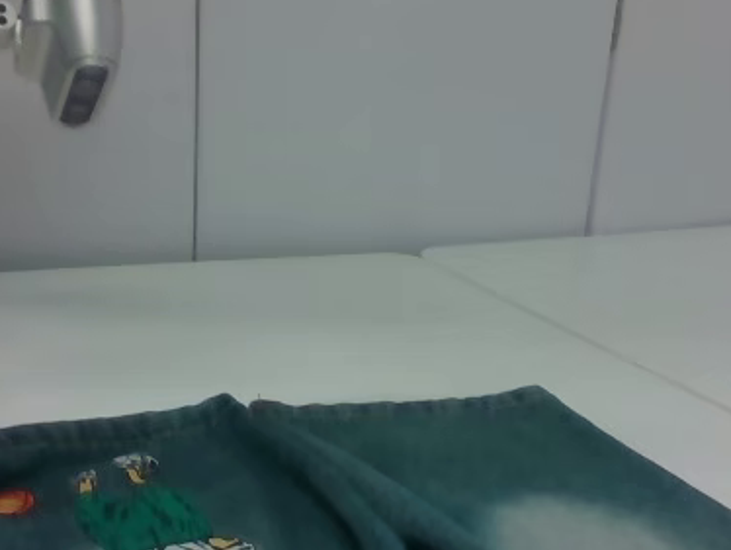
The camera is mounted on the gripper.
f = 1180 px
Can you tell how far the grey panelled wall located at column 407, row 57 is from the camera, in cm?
100.7
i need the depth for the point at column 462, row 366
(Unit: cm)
77.5
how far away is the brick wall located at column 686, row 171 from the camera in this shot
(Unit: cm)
not in frame
